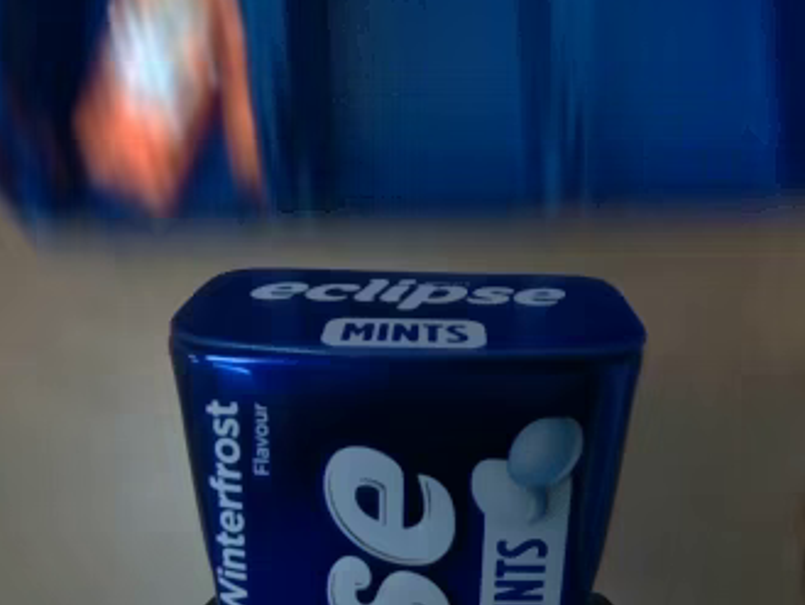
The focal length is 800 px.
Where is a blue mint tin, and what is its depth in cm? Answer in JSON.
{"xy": [404, 398], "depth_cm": 6.1}
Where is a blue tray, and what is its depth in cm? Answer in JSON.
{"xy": [522, 55], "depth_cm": 32.2}
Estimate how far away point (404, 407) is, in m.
0.061
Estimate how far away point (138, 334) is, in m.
0.325
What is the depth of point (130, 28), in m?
0.300
